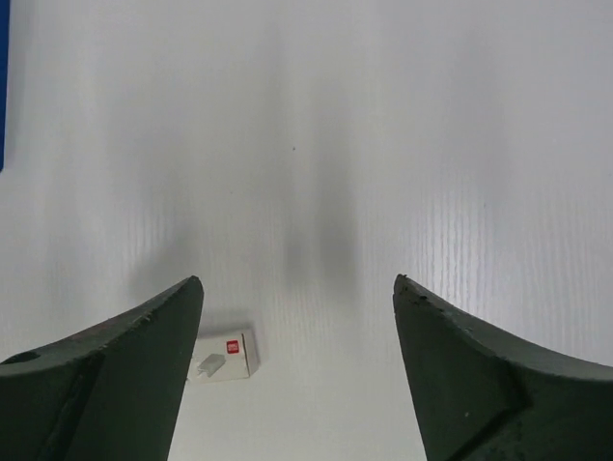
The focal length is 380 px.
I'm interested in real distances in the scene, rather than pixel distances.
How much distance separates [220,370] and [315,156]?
0.551 feet

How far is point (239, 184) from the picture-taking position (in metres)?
0.268

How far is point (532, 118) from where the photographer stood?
0.798 ft

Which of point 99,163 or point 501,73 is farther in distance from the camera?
point 99,163

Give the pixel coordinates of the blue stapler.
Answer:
(1, 86)

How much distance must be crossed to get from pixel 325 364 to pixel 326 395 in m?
0.022

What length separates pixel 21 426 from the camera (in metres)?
0.055

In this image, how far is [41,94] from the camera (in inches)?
11.26

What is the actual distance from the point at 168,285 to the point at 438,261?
193 mm

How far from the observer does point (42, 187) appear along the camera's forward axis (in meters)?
0.288

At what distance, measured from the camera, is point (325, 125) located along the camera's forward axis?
10.22 inches

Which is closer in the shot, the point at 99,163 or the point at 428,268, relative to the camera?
the point at 428,268

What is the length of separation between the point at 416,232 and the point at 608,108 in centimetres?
14.2

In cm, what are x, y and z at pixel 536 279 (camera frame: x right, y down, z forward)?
(15.1, 3.2, 24.6)

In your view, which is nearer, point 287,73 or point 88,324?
point 287,73

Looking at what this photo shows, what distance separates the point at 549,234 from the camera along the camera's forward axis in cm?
24.4

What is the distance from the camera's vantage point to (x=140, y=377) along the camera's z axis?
0.090 meters

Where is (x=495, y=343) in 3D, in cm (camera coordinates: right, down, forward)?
(4.3, 2.6, 8.4)
